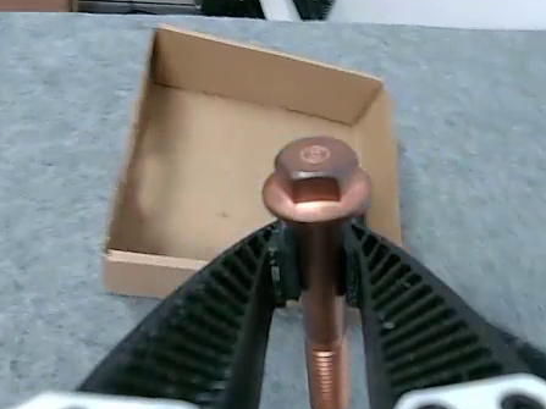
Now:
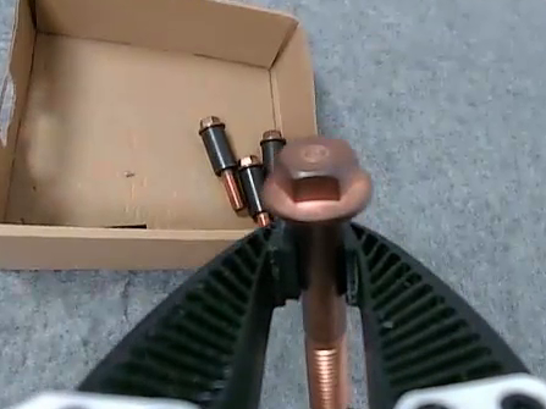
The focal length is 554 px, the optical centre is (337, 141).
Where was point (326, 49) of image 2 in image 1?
[403, 109]
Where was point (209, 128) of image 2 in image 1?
hidden
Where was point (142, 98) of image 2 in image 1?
[238, 146]
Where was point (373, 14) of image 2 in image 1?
[447, 77]
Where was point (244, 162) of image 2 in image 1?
hidden
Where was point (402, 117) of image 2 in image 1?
[473, 177]
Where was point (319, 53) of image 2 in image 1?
[396, 112]
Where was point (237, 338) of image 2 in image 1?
on the gripper
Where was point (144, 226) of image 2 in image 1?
hidden
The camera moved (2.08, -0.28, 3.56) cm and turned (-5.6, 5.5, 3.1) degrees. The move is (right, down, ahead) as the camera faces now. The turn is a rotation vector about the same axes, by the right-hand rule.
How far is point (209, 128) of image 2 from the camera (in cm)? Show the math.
Match in image 1: hidden, so can't triangulate
Depth: about 44.4 cm
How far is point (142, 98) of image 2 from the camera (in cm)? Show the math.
Match in image 1: (238, 146)
Lens distortion: small
Without the rotation = (238, 146) rotated by (5.6, -5.5, -3.1) degrees = (180, 98)
Shift in x = 180 - 142 = 38 px
Pixels from centre = 180 - 337 = -157 px
Depth = (focal length * move right - pixels from centre * move ahead) / shift = (554 * 2.08 - (-157) * 3.56) / 38 = (1152.32 - (-558.92)) / 38 = 1711.24 / 38 = 45.0 cm
